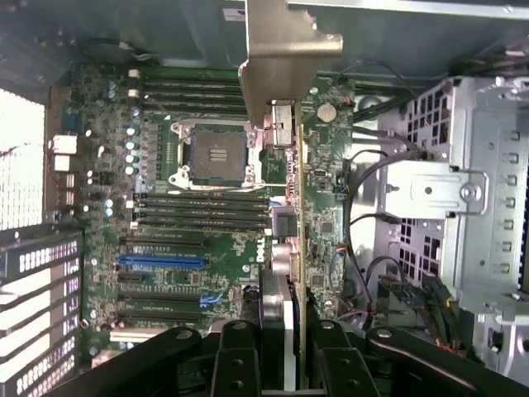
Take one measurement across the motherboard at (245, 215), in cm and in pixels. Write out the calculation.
True size ≈ 29.2 cm
Endpoints: (70, 211), (341, 218)
Size in pixels = √((341 - 70)² + (218 - 211)²) = 271 px
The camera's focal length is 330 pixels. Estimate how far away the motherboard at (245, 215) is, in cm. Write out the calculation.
Distance from the camera = focal length × true size / size in pixels = 330 × 29.2 / 271 = 35.6 cm
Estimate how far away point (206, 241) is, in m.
0.352
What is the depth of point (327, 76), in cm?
34.8
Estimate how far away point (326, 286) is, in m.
0.357
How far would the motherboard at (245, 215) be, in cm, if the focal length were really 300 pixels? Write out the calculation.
Distance from the camera = focal length × true size / size in pixels = 300 × 29.2 / 271 = 32.3 cm
